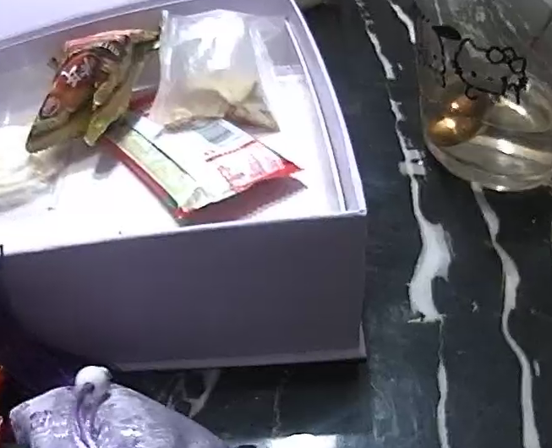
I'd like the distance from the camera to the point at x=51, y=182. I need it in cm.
25.9 cm
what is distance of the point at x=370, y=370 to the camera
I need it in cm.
16.3 cm
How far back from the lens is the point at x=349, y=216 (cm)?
13.2 cm
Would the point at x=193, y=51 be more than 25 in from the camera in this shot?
no
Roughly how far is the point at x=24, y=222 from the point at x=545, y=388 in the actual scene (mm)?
237 mm
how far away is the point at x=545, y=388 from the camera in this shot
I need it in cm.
15.2 cm
